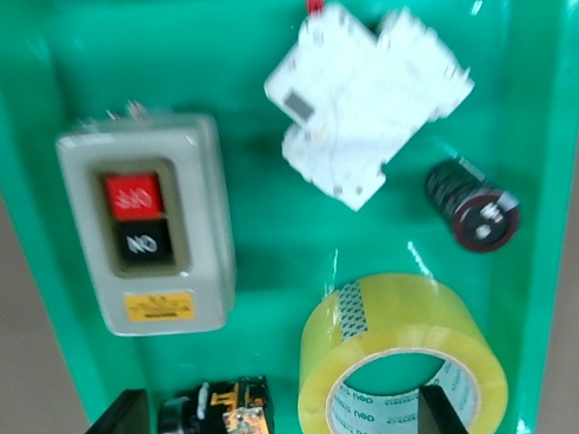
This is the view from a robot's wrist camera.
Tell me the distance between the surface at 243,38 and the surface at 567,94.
0.146 m

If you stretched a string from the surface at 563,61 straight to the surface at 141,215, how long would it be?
0.188 m

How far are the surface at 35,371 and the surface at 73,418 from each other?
0.043 m

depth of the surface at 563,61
0.186 m

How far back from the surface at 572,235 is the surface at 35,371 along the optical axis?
0.044 m

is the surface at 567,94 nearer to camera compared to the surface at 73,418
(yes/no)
Yes

